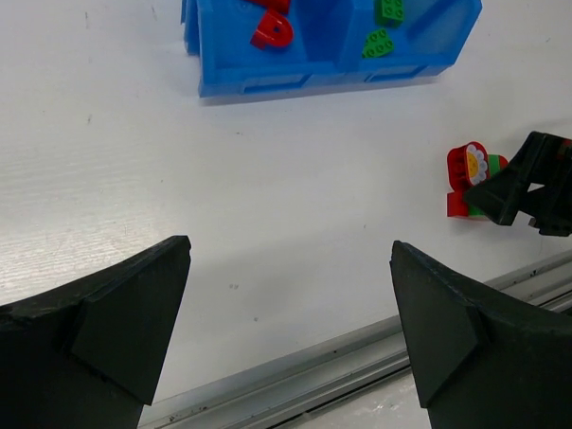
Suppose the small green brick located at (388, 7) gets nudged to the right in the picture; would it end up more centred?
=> no
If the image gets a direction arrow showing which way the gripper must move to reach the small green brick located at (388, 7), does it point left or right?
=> right
